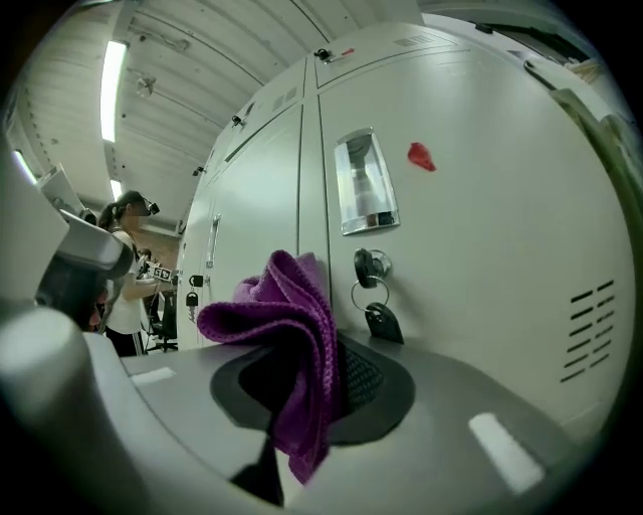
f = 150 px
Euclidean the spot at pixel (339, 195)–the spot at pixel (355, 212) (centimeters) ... 2.4
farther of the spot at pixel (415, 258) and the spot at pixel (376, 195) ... spot at pixel (376, 195)
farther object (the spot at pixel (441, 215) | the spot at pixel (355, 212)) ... spot at pixel (355, 212)
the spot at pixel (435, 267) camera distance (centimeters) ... 7.9
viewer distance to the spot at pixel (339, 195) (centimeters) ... 12.5
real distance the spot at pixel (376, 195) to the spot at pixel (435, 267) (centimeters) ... 6.5
